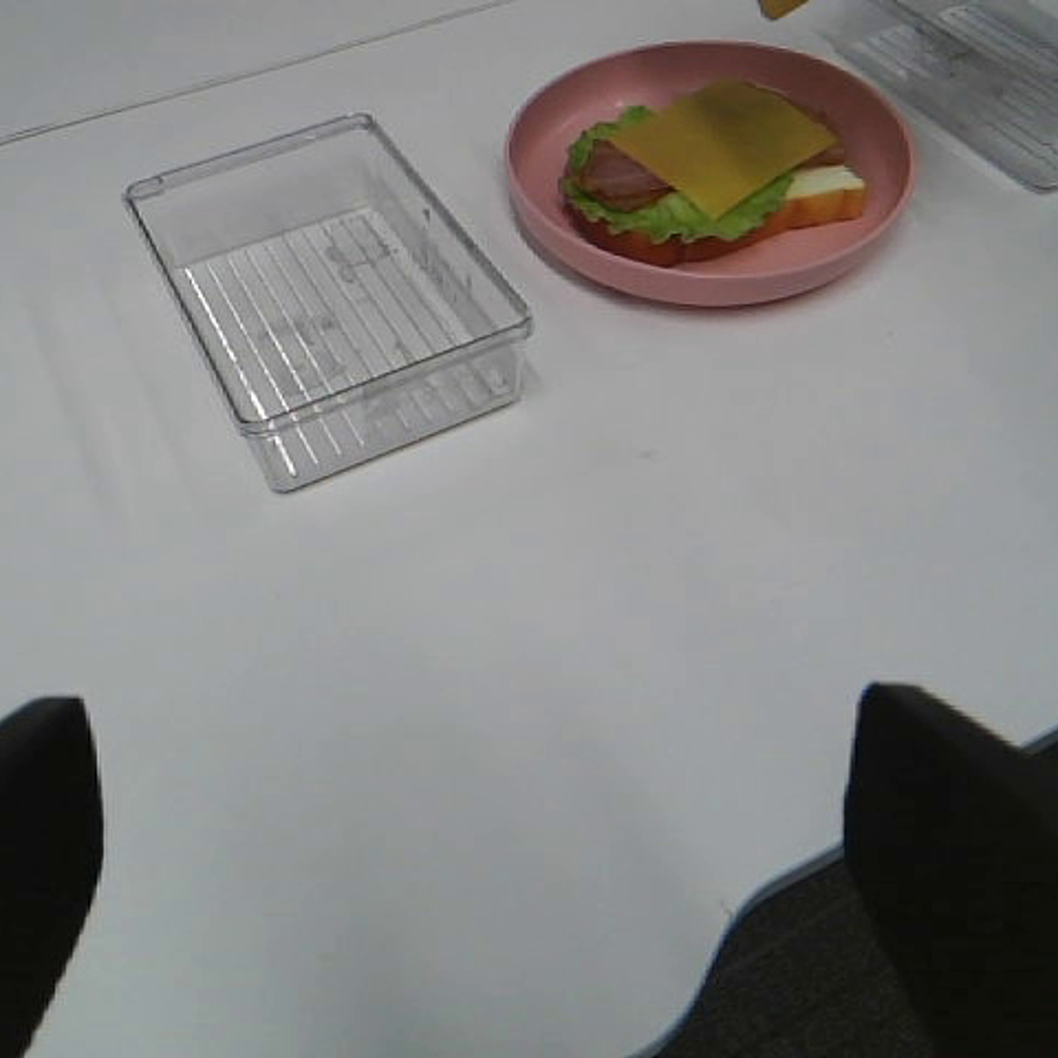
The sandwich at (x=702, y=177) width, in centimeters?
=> 14.3
